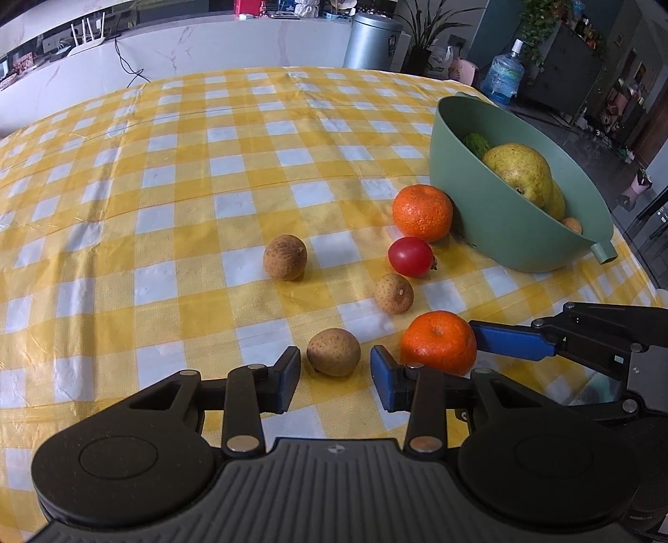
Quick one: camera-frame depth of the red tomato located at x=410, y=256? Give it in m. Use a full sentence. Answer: From the viewpoint of this photo, the red tomato located at x=410, y=256 is 0.199 m away.
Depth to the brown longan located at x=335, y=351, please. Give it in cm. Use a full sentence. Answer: Looking through the camera, the brown longan located at x=335, y=351 is about 15.3 cm away.
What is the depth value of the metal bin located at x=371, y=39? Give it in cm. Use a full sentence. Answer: Along the camera's viewing axis, the metal bin located at x=371, y=39 is 116.2 cm out.
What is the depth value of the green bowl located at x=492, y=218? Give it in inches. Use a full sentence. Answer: The green bowl located at x=492, y=218 is at a depth of 7.6 in.
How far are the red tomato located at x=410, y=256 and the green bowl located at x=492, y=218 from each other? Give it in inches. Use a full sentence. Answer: The actual distance between the red tomato located at x=410, y=256 and the green bowl located at x=492, y=218 is close to 2.6 in.
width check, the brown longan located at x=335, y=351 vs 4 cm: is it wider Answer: No.
